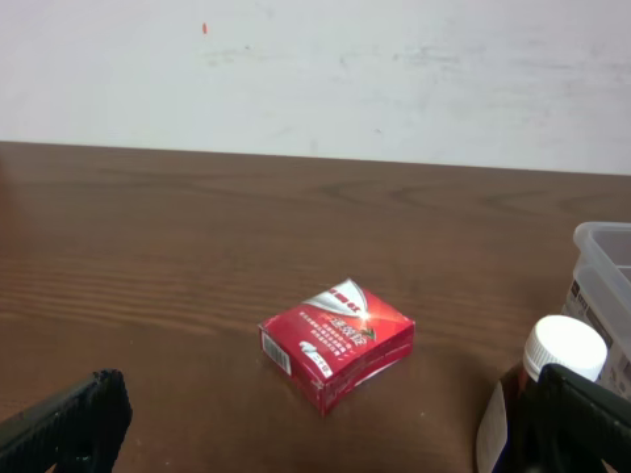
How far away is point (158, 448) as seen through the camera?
0.834 ft

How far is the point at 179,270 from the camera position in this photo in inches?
15.75

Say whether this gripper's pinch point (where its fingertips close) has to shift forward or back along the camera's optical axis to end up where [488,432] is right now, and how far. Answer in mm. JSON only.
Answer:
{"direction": "forward", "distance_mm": 140}

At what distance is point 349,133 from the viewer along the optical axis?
2.018 ft

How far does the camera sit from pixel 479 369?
305mm

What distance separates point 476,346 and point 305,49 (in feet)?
1.408

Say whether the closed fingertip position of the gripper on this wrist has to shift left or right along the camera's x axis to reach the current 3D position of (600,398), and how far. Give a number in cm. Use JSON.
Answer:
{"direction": "right", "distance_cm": 4.7}

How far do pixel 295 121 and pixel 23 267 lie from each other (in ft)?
1.245

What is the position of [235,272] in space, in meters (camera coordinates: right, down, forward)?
(-0.074, 0.034, 0.399)

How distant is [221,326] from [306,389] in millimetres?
100

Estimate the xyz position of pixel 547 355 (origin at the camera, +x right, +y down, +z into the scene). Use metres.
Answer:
(0.099, 0.051, 0.180)

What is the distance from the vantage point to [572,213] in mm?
503

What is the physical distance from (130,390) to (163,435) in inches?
1.76

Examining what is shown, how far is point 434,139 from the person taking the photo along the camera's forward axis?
0.605m

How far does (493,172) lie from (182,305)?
1.496ft

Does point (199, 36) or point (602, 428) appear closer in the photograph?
point (602, 428)

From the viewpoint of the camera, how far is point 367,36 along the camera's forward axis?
1.788 ft

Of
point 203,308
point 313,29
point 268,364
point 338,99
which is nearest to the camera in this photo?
point 268,364

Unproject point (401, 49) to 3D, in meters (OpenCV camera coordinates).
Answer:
(0.111, -0.242, 0.548)

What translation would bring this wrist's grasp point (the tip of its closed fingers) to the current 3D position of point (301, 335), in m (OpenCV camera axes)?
(-0.009, 0.031, 0.187)

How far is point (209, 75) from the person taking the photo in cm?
59.5

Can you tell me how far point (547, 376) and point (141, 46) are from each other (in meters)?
0.645

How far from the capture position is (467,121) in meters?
0.587

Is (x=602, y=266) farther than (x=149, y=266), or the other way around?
(x=149, y=266)

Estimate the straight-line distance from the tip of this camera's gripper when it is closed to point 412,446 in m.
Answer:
0.196

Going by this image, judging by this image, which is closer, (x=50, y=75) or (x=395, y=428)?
(x=395, y=428)

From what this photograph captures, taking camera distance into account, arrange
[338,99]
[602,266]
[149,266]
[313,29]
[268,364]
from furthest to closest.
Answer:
[338,99]
[313,29]
[149,266]
[268,364]
[602,266]
